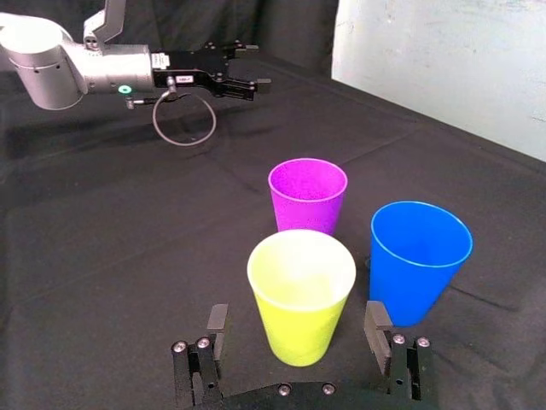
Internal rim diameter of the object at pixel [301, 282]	57 millimetres
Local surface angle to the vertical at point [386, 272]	9 degrees
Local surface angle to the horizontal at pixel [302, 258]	80 degrees
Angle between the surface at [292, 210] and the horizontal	84 degrees
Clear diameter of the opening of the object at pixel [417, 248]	60 millimetres
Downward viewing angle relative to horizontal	38 degrees
